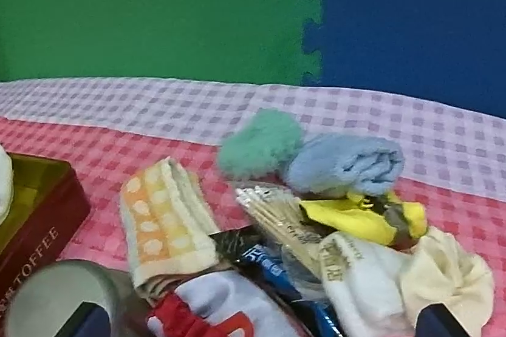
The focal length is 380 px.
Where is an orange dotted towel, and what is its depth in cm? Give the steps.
Position in the image: (166, 224)
Opposite edges: (125, 234), (209, 206)
Size in the image = √((209 − 125)² + (234 − 206)²) = 89 px
True size ≈ 7.0 cm
Distance = focal length × true size ÷ size in the image = 380 × 7.0 ÷ 89 = 29.9 cm
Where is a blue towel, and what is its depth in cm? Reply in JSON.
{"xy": [348, 163], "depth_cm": 26.6}
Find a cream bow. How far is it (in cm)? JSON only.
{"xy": [451, 279], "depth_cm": 21.0}
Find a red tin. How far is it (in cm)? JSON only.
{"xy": [26, 260], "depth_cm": 26.2}
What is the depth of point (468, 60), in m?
0.383
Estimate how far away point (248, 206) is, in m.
0.284
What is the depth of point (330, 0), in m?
0.395
